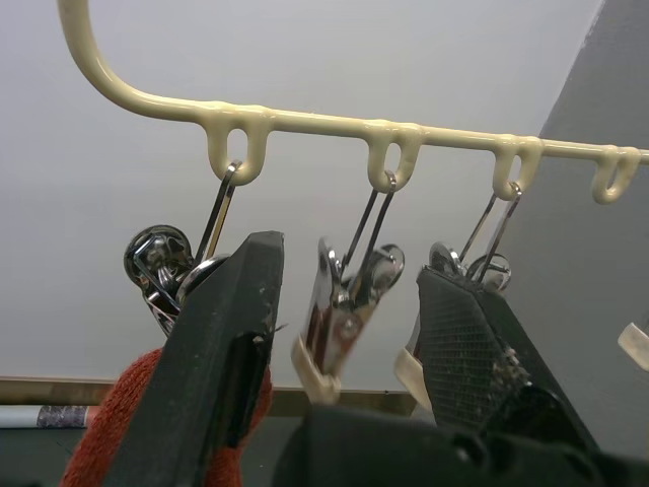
Say the depth of the spot at (256, 363). (in inches) Roughly is fine. Say it as you would aloud.
Three inches.
How far apart, point to point, are the spot at (225, 48) and the spot at (405, 73) in inches? Roughly is fine. Say it as you would aloud.
Twelve inches.
What's the depth to the spot at (333, 51) in inches? Roughly is fine. Say it as you would aloud.
Twenty-five inches.
The spot at (405, 73) further away than the spot at (270, 119)?
Yes.
Which is closer to where the photo was taken from, the spot at (225, 48) or the spot at (242, 422)?
The spot at (242, 422).
Checking: how far is the spot at (242, 422) from the spot at (528, 411) in inches? Roughly is fine. Say it as you would aloud.
Two inches.
